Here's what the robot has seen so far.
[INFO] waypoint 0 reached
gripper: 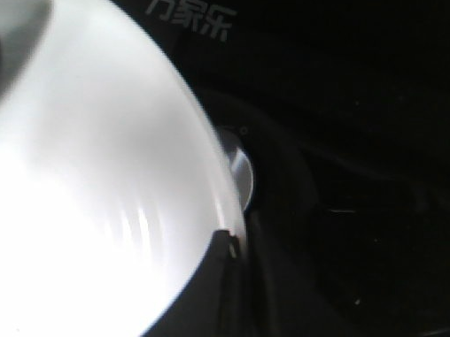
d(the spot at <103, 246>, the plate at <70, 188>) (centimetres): 2.2
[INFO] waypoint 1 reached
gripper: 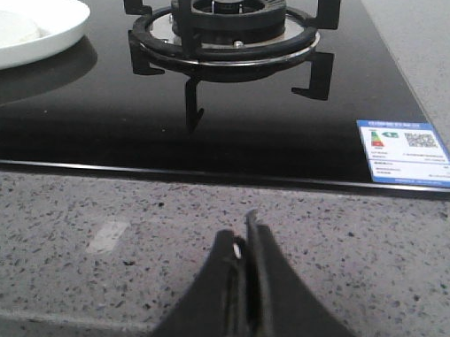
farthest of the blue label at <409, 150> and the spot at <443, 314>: blue label at <409, 150>
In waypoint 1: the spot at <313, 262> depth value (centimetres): 18.9
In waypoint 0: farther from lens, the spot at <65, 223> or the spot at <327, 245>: spot at <327, 245>
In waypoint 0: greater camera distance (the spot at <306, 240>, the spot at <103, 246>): spot at <306, 240>
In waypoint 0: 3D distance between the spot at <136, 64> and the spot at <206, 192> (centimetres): 4.6
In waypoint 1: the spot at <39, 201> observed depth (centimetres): 22.4
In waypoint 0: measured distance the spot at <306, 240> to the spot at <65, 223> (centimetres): 9.2
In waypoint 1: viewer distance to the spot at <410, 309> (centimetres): 17.0
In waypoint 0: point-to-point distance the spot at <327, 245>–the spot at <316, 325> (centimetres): 10.8
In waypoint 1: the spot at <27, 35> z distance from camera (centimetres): 36.9
